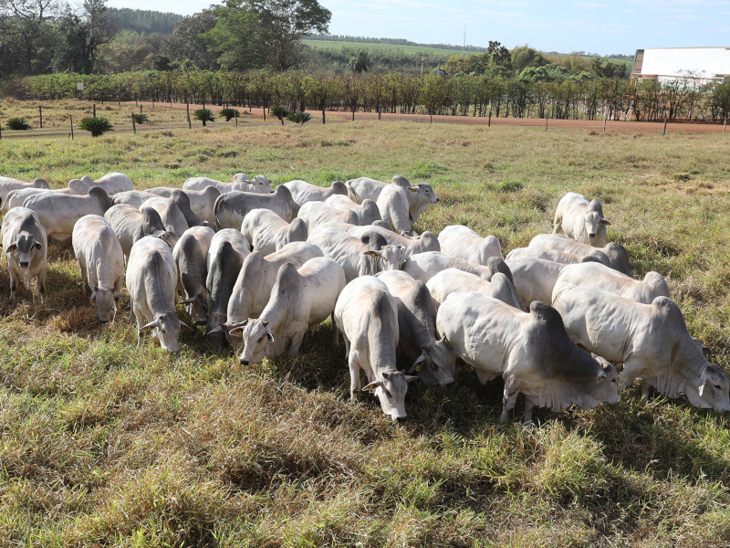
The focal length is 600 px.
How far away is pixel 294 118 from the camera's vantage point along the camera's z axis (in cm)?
3057

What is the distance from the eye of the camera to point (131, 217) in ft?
26.8

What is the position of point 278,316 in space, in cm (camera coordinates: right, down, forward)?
(-82, 41, 569)

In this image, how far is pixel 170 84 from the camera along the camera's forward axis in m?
48.8

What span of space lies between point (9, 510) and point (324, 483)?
2007mm

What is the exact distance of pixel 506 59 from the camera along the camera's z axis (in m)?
76.3

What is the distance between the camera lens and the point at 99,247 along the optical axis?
272 inches

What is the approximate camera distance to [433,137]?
78.7 ft

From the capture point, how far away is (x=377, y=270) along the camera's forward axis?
696cm

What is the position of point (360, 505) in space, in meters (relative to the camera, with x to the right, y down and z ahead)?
(-0.03, 1.53, 3.96)

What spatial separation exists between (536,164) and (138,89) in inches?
1652

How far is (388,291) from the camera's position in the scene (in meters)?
5.83

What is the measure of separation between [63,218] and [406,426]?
21.5ft

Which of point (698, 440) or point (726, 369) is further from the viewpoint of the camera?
point (726, 369)

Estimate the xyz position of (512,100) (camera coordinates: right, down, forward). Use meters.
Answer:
(10.59, -12.50, 42.99)

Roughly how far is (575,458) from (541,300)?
250cm

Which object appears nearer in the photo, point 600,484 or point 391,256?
point 600,484

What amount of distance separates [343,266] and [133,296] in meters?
2.39

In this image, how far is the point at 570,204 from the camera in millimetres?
9792

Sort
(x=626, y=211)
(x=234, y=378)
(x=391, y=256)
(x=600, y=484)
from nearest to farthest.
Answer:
(x=600, y=484), (x=234, y=378), (x=391, y=256), (x=626, y=211)

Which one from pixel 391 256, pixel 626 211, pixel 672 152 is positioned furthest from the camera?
pixel 672 152

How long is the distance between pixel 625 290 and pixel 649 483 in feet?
7.18

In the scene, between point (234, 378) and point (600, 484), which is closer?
point (600, 484)
